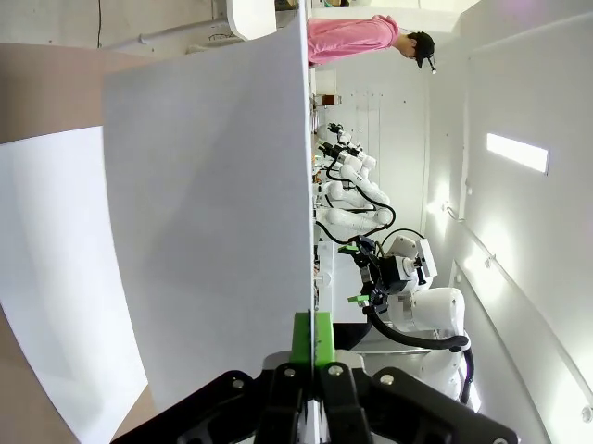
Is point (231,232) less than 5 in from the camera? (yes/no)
no
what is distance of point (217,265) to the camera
18.1 cm
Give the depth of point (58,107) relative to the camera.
22.0 cm
